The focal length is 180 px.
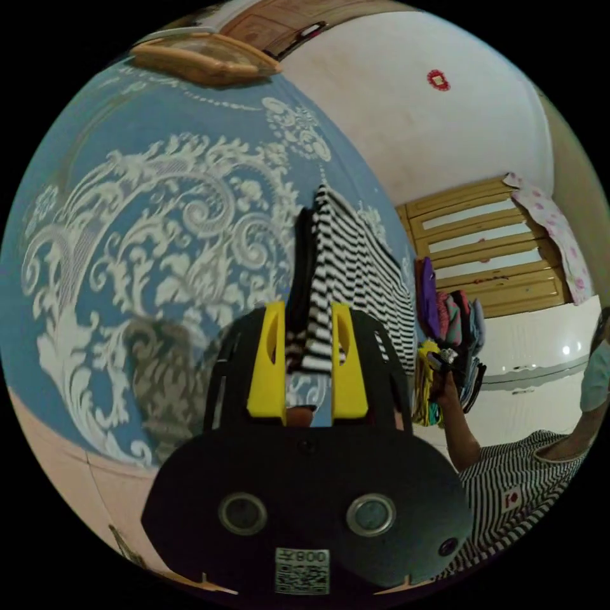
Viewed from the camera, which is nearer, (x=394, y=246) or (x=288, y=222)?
(x=288, y=222)

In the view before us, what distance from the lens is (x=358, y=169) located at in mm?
515

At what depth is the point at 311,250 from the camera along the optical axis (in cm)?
25.2

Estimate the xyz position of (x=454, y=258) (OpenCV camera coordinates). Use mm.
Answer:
(1658, -581, 1557)

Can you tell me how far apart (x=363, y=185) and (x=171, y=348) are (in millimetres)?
680

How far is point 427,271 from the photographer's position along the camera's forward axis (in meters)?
0.88

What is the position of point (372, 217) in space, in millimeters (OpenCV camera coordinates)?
(216, -306, 521)

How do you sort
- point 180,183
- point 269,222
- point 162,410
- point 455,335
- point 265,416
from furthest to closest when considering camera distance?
point 455,335 > point 269,222 > point 180,183 > point 162,410 > point 265,416

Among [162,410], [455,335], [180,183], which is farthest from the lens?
[455,335]

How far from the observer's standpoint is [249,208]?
0.679ft

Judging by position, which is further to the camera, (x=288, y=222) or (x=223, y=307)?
(x=288, y=222)

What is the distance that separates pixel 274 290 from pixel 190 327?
0.11m

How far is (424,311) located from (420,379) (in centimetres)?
33.6

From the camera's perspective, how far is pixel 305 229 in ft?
0.86

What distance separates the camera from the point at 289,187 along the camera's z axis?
26.6cm

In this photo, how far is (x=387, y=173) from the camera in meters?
1.85

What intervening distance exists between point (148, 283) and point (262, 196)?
0.19m

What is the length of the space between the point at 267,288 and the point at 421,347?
0.84 meters

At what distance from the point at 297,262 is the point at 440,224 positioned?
251.0 centimetres

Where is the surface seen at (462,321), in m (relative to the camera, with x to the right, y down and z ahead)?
(1.158, 0.082, 1.023)

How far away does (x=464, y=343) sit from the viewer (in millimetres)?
988

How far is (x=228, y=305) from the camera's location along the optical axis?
176mm

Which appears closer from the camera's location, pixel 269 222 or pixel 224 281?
pixel 224 281
